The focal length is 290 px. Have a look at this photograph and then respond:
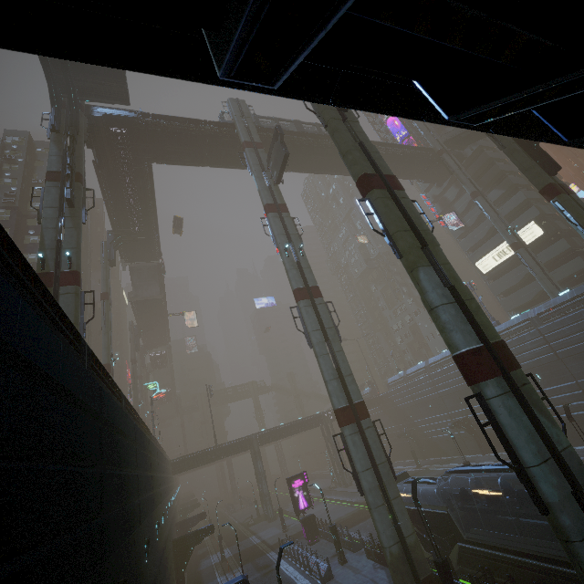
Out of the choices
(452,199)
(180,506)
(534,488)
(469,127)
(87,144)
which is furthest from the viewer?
(180,506)

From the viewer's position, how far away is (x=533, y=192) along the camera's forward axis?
43688mm

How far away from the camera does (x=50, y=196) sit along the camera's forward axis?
20188 millimetres

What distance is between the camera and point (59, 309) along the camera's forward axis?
6.34m

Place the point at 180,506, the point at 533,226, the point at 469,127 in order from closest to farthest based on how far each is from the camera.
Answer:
the point at 469,127, the point at 533,226, the point at 180,506

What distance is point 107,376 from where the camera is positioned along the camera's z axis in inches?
407

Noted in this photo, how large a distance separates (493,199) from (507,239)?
13.3 metres

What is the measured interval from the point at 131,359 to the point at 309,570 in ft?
150

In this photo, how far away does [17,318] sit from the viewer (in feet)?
11.5

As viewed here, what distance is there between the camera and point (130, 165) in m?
32.5

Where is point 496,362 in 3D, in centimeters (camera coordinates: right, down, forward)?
(709, 245, 1011)

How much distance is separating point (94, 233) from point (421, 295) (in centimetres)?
7745

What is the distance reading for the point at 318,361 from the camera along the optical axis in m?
20.2

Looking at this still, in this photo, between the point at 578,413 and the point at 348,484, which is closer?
the point at 578,413

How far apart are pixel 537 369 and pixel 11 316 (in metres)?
43.9

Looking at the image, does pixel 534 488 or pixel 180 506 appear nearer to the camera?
pixel 534 488

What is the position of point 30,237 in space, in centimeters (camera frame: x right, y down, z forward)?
(-3427, -712, 3828)

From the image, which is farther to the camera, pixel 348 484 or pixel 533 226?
pixel 348 484

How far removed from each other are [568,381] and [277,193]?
3604 centimetres

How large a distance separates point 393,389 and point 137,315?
167 feet

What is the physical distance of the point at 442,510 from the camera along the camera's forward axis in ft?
55.8

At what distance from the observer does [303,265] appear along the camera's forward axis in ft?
78.4

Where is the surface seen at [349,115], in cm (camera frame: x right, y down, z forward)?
(333, -1015, 1678)
